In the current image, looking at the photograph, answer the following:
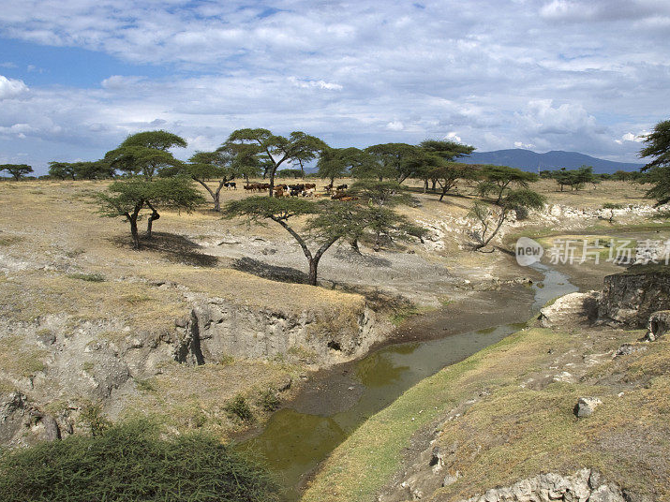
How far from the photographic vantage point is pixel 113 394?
1318 cm

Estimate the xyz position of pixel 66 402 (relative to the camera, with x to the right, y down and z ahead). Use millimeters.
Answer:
(-7771, 4378, 12291)

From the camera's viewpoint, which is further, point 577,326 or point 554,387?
point 577,326

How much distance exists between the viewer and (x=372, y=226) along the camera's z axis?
26.6 metres

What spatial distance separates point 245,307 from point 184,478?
9942 mm

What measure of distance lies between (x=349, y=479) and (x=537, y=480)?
16.3 ft

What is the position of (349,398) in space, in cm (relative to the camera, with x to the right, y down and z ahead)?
(58, 558, 1571)

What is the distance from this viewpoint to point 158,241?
2695 centimetres

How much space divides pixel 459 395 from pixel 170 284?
13092 mm

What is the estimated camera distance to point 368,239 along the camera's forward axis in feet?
119

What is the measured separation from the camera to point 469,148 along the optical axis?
2620 inches

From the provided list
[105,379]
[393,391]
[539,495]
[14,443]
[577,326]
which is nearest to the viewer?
[539,495]

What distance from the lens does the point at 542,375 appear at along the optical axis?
1288cm

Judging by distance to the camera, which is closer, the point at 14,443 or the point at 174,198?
the point at 14,443

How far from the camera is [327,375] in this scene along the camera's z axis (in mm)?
17443

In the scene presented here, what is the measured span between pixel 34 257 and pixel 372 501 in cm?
1983

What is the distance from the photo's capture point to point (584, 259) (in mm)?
38331

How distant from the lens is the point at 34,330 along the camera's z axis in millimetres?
13898

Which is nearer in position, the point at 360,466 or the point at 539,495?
the point at 539,495

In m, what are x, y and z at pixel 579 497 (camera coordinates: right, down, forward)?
(3.93, 3.96, 6.54)

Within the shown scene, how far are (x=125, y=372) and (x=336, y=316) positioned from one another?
873 cm

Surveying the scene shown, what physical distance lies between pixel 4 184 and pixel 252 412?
41.9 metres

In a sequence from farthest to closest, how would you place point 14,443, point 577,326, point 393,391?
point 577,326 > point 393,391 > point 14,443
